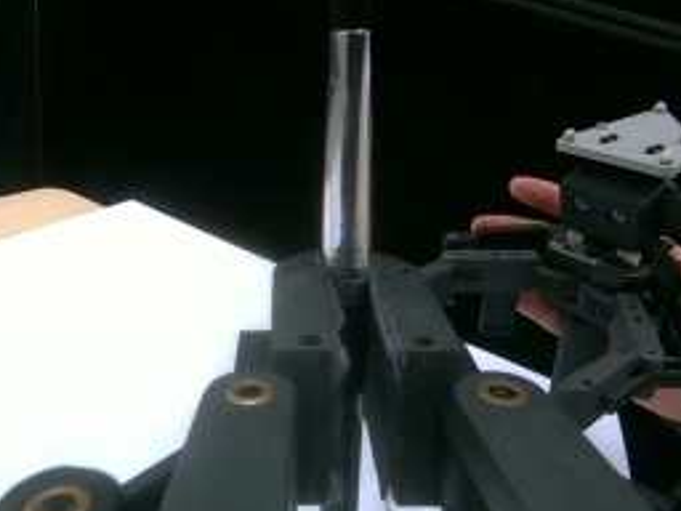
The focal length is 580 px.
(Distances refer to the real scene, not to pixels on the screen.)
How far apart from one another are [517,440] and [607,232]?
0.248 m

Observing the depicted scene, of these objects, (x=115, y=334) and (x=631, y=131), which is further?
(x=115, y=334)

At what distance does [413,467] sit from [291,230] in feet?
3.942

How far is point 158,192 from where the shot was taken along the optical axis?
138.6cm

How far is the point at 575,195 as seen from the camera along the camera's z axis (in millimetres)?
291

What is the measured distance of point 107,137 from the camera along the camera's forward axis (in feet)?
4.607

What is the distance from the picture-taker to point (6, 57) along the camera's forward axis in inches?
48.22

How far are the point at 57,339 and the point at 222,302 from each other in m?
0.139

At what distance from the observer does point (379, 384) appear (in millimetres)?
87

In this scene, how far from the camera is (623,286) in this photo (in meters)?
0.276

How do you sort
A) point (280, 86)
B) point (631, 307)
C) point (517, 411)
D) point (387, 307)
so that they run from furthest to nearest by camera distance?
point (280, 86), point (631, 307), point (387, 307), point (517, 411)

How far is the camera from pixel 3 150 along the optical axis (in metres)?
1.324

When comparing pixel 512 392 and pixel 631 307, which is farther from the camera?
pixel 631 307

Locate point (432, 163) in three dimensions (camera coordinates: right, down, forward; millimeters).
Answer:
(171, -175, 1128)

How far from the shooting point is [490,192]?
1.105 m

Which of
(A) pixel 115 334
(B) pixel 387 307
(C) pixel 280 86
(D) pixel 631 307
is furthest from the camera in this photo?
(C) pixel 280 86

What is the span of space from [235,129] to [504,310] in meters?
1.041

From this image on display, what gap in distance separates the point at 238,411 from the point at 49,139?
1.546 metres

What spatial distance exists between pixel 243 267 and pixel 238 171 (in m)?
0.789

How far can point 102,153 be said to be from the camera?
142.1 cm

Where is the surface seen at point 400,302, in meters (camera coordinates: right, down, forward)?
(0.009, 0.007, 0.091)

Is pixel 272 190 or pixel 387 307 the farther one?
pixel 272 190

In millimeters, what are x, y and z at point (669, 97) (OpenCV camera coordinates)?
(524, -254, 979)
